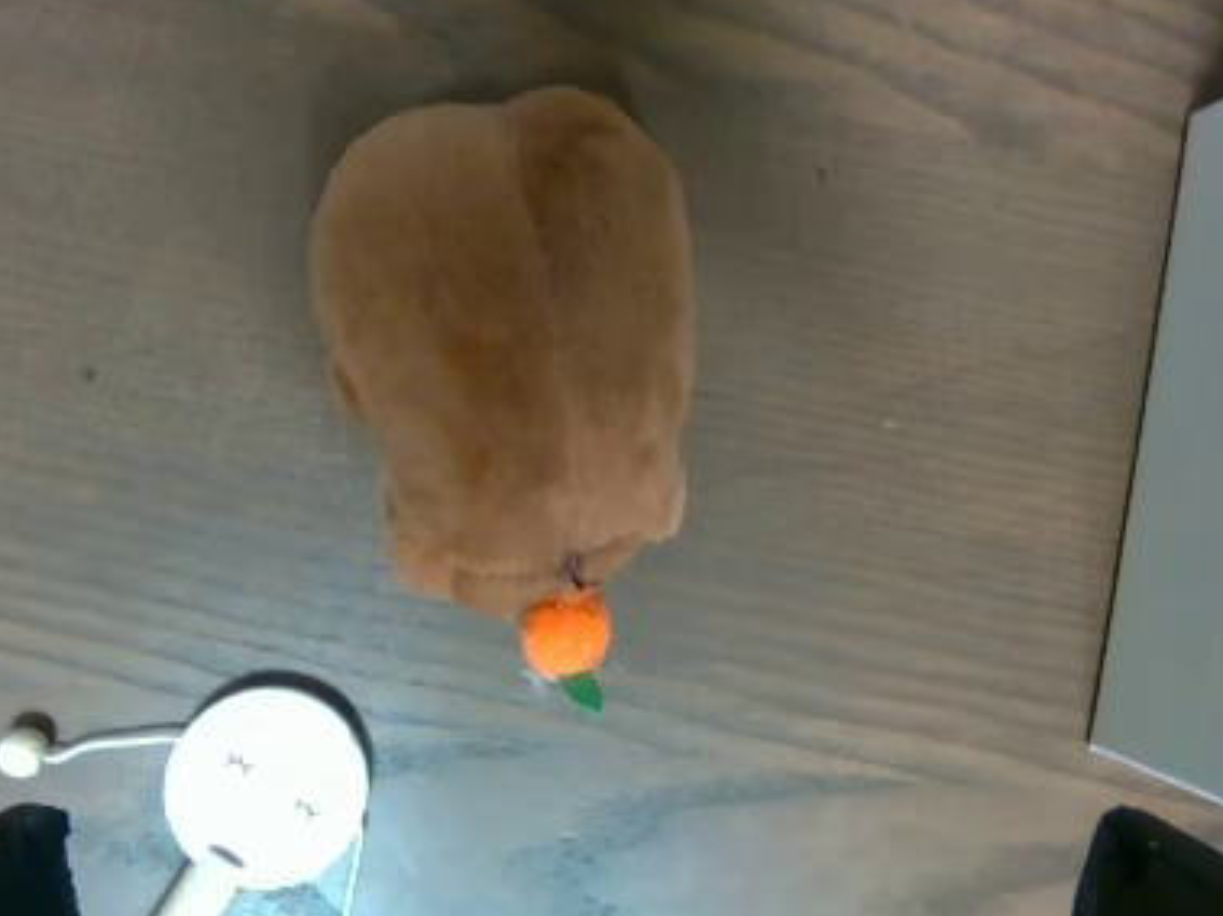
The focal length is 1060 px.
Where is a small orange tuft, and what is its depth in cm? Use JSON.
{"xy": [571, 619], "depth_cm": 23.4}
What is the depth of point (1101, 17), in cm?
30.0
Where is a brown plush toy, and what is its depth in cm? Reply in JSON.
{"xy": [499, 244], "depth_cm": 19.6}
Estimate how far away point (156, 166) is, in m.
0.27
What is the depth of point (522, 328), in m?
0.20
